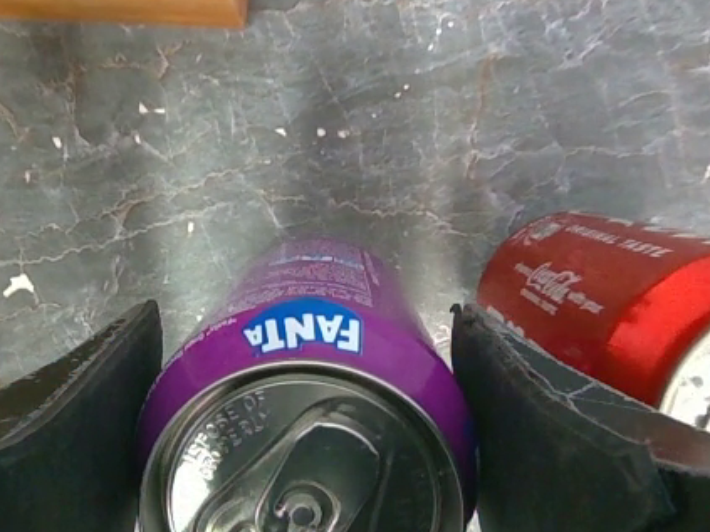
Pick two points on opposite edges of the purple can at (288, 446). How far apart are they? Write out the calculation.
Real span ≈ 5.7 cm
Opposite edges: (138, 446), (474, 446)
Span in pixels = 474 − 138 = 336 px
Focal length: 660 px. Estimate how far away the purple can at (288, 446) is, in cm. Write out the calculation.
Depth = focal length × real span ÷ span in pixels = 660 × 5.7 ÷ 336 = 11.2 cm
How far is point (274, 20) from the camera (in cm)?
21.7
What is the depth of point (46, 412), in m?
0.087
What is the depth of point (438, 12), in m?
0.217
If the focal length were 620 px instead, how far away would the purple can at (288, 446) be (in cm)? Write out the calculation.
Depth = focal length × real span ÷ span in pixels = 620 × 5.7 ÷ 336 = 10.5 cm
